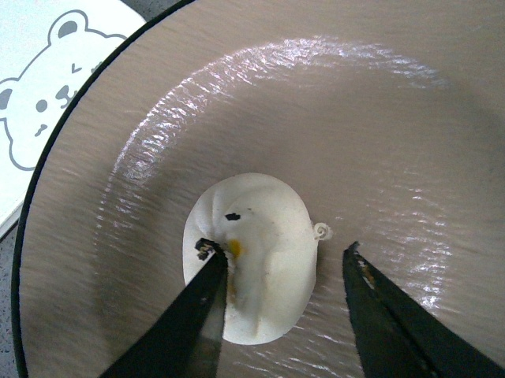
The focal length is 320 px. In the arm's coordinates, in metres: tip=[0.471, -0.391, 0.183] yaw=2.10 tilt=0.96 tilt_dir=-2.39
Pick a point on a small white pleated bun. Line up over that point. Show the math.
Small white pleated bun: at (261, 229)
Spot straight below the gripper: (279, 259)
Offset right in the picture ≈ -0.003 m
Offset up in the picture ≈ 0.007 m
Picture right, in the arm's axes = (cos(yaw), sin(yaw)) = (cos(2.10), sin(2.10)) = (-0.505, 0.863)
Picture up, in the arm's axes = (-sin(yaw), cos(yaw)) = (-0.863, -0.505)
Move = offset right × picture right + offset up × picture up = -0.003 × (-0.505, 0.863) + 0.007 × (-0.863, -0.505) = (-0.005, -0.006) m
Target = tip + move = (0.471, -0.391) + (-0.005, -0.006) = (0.466, -0.397) m
Length of the move = √((-0.005)² + (-0.006)²) = 0.008 m
Already lined up (within 0.02 m)? 0.008 < 0.02, so yes
